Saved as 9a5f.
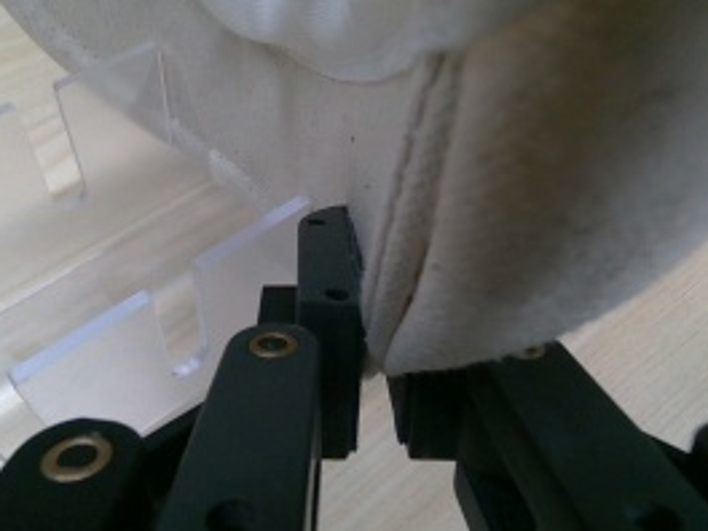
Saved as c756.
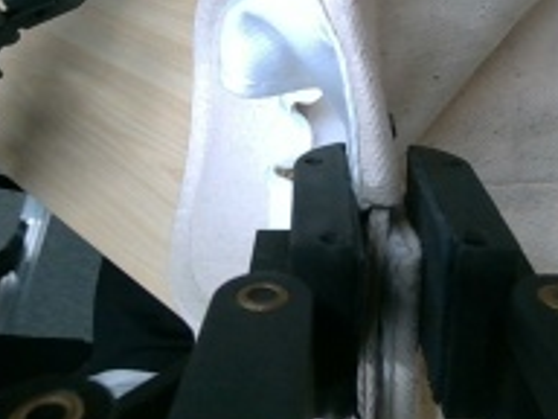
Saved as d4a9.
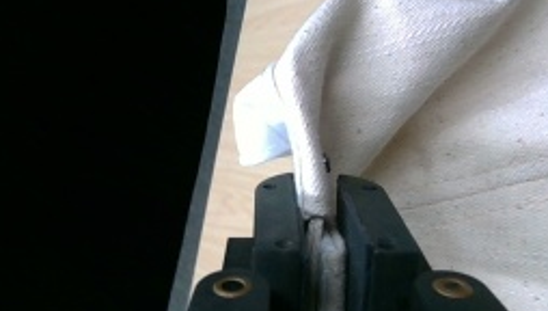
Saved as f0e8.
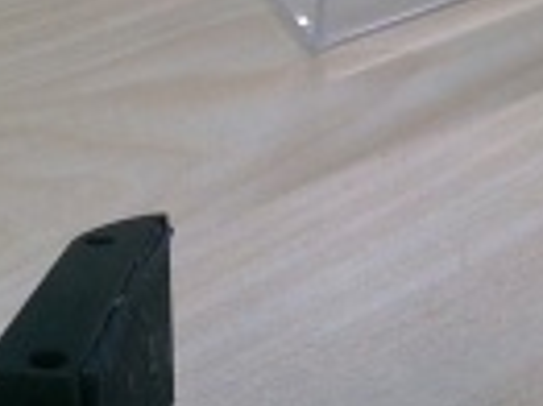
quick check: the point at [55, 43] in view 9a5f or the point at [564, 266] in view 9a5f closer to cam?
the point at [564, 266] in view 9a5f
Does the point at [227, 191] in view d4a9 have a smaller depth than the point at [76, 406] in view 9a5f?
nope
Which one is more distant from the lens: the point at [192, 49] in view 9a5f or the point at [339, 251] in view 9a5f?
the point at [192, 49] in view 9a5f
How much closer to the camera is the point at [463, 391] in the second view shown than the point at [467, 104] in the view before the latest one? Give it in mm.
84 mm
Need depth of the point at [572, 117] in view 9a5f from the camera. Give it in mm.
around 52 mm
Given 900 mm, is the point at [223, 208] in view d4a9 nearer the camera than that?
yep
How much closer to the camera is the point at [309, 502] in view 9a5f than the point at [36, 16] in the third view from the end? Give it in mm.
259 mm
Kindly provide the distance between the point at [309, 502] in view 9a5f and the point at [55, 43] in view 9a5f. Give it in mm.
around 150 mm
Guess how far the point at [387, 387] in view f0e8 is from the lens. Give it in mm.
around 151 mm
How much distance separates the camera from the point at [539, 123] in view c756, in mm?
around 149 mm
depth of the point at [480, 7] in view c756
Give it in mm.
around 120 mm
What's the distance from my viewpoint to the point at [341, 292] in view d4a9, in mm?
around 88 mm
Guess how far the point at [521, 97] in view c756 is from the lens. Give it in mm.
around 148 mm
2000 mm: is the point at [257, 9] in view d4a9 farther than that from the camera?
nope
